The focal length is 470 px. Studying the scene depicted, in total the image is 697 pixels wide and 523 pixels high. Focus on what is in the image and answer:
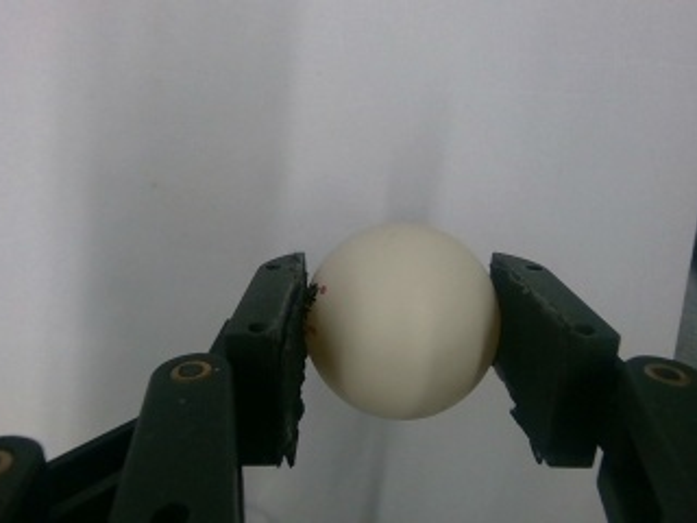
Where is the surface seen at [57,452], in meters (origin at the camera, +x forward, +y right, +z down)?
(0.169, -0.103, 0.068)

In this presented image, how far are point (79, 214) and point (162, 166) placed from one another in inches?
1.28

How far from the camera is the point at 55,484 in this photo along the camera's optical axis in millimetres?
60

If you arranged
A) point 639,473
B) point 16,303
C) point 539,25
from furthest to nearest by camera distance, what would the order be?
1. point 16,303
2. point 539,25
3. point 639,473

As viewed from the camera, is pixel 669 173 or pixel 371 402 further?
pixel 669 173

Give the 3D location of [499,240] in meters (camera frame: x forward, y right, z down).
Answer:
(0.151, 0.049, -0.007)

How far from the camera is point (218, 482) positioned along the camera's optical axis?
0.156ft

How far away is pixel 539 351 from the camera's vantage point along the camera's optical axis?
0.245 feet

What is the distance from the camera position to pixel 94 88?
0.496 ft

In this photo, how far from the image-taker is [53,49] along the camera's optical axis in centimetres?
15.0

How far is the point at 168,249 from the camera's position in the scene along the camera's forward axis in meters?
0.157

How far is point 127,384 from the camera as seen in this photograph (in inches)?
6.46

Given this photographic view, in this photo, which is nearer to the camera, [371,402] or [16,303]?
[371,402]

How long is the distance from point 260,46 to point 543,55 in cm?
8.7

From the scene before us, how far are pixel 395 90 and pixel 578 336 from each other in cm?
10.4

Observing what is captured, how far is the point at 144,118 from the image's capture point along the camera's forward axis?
0.151 metres

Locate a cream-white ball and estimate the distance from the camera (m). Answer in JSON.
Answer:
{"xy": [401, 321], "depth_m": 0.074}

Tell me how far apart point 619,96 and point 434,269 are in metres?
0.106
